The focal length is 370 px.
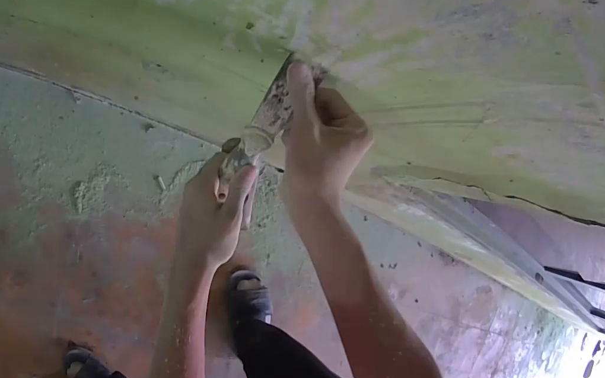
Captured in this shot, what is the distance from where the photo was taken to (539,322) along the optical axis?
1.905 meters

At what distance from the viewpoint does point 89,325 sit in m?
0.738

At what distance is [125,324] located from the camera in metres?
0.775

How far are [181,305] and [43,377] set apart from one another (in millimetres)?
714

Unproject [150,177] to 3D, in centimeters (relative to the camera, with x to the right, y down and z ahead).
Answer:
(-35.1, -3.4, 80.0)

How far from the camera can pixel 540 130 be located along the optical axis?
0.769 feet

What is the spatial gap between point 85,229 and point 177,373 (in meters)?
0.599

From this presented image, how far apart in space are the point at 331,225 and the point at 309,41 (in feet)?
0.497

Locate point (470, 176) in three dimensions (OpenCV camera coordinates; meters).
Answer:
(0.202, -0.021, 0.407)

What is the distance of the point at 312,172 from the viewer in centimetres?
30.0

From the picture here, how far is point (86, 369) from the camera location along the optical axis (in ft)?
2.282

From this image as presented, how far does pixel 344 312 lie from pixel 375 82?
206mm

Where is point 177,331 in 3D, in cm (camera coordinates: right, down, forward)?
(-11.6, 13.1, 30.5)

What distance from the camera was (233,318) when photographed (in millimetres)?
890

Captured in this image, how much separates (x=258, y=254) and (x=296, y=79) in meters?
0.727

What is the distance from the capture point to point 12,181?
25.26 inches

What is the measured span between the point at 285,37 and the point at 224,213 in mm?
178

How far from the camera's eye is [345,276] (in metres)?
0.312
